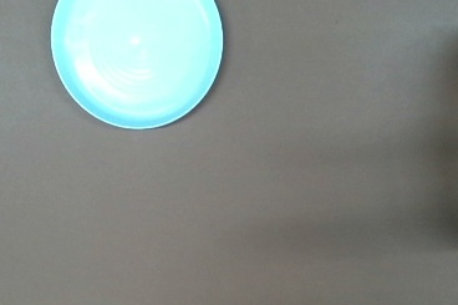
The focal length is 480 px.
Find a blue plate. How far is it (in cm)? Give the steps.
Pixel: (137, 35)
Edges: (51, 39), (222, 39)
Apparent size = 222 - 51 = 171 px
Real size ≈ 18.5 cm
Depth = focal length * real size / apparent size = 480 * 18.5 / 171 = 51.9 cm
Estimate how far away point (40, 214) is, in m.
0.57
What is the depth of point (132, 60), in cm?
53.4
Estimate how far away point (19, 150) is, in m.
0.56
